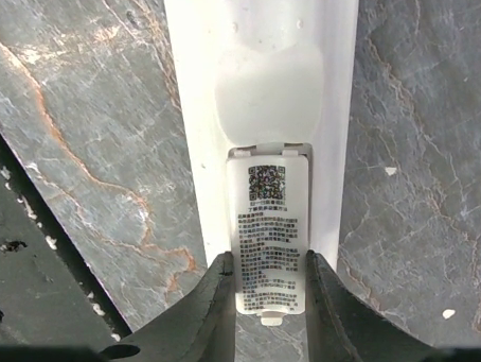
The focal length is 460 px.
What does the white labelled battery cover measure across, in millimeters? Answer in JSON.
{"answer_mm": 25}
camera to the white labelled battery cover distance pls
[millimeters] Answer in JSON.
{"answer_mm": 136}
